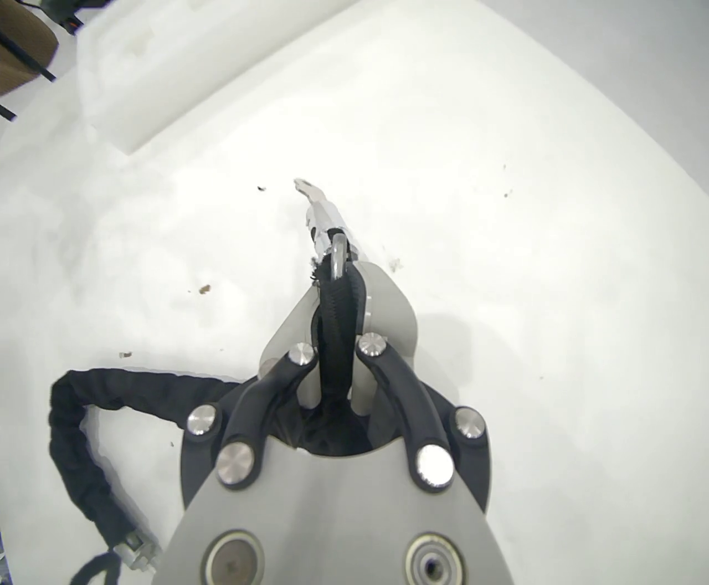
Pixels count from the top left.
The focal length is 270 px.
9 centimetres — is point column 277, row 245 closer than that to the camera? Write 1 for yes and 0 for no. 0
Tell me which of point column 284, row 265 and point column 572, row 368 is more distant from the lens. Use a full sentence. Ranking point column 284, row 265 and point column 572, row 368 by depth, the farther comes out as point column 284, row 265.
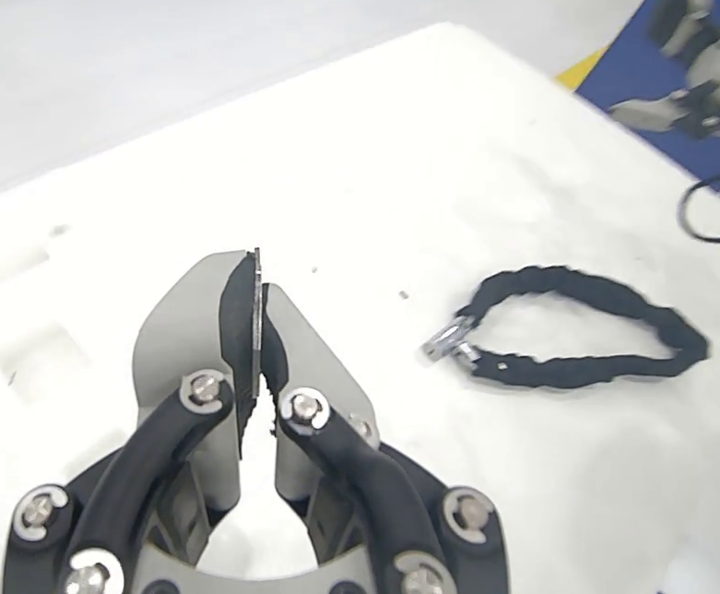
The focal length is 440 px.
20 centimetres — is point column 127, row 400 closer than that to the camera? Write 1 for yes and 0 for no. 0
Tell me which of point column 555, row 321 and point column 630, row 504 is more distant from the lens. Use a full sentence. Ranking point column 555, row 321 and point column 630, row 504 by depth, the farther comes out as point column 555, row 321.
